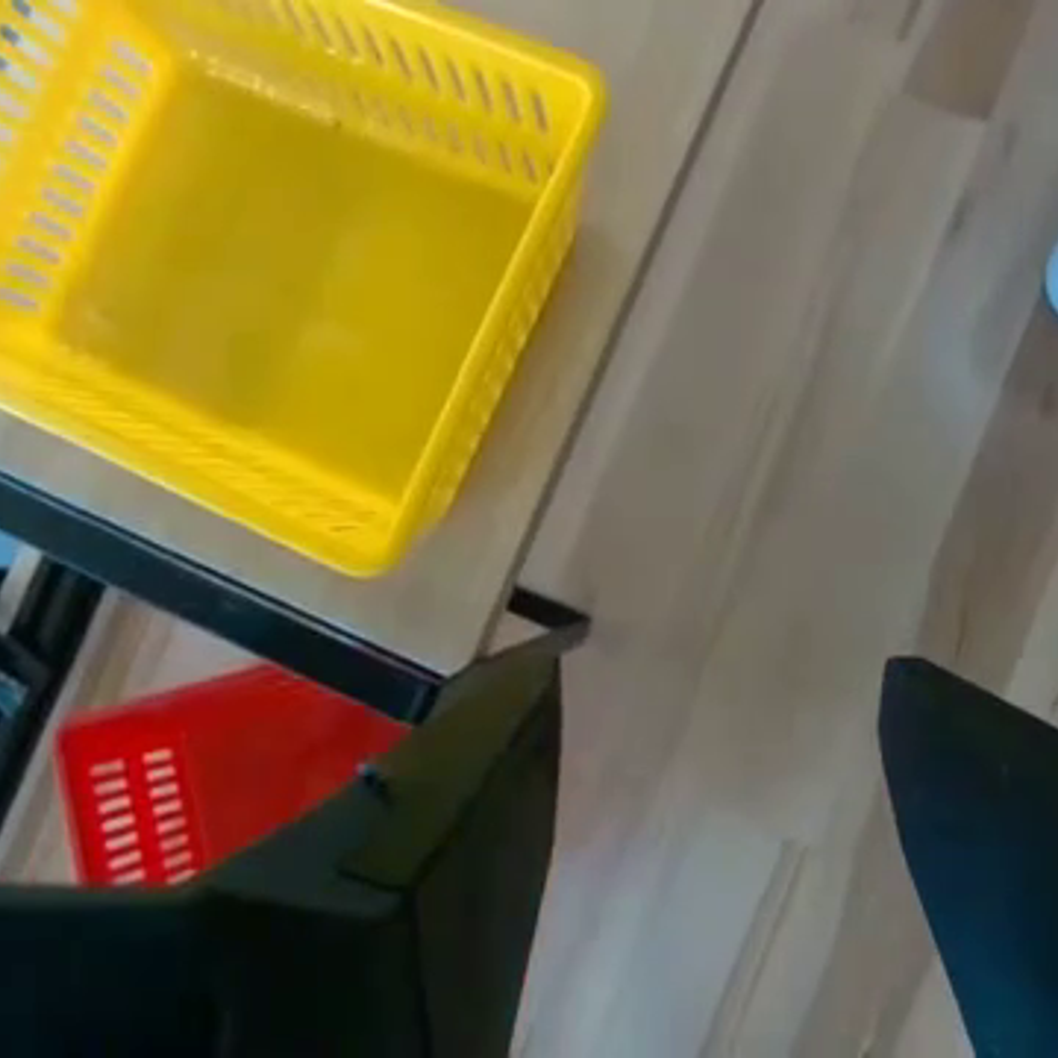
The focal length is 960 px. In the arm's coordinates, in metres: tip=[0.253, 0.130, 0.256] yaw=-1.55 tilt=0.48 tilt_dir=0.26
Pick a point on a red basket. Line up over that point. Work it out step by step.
Red basket: at (207, 762)
Spot straight below the gripper: (767, 667)
Offset right in the picture ~ -0.235 m
Offset up in the picture ~ -0.038 m
Picture right, in the arm's axes = (cos(yaw), sin(yaw)) = (cos(-1.55), sin(-1.55)) = (0.021, -1.000)
Picture up, in the arm's axes = (-sin(yaw), cos(yaw)) = (1.000, 0.021)
Move = offset right * picture right + offset up * picture up = -0.235 * (0.021, -1.000) + (-0.038) * (1.000, 0.021) = (-0.043, 0.234) m
Goal = tip + move = (0.253, 0.130) + (-0.043, 0.234) = (0.210, 0.364) m
Distance to move = sqrt((-0.043)**2 + 0.234**2) = 0.238 m
Already lined up (within 0.02 m)? 0.238 >= 0.02, so no
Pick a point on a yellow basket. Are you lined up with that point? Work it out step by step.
Yellow basket: at (198, 224)
Spot straight below the gripper: (767, 667)
Offset right in the picture ~ -0.148 m
Offset up in the picture ~ 0.122 m
Picture right, in the arm's axes = (cos(yaw), sin(yaw)) = (cos(-1.55), sin(-1.55)) = (0.021, -1.000)
Picture up, in the arm's axes = (-sin(yaw), cos(yaw)) = (1.000, 0.021)
Move = offset right * picture right + offset up * picture up = -0.148 * (0.021, -1.000) + 0.122 * (1.000, 0.021) = (0.119, 0.151) m
Goal = tip + move = (0.253, 0.130) + (0.119, 0.151) = (0.372, 0.281) m
Distance to move = sqrt(0.119**2 + 0.151**2) = 0.192 m
Lined up (within 0.02 m)? 0.192 >= 0.02, so no
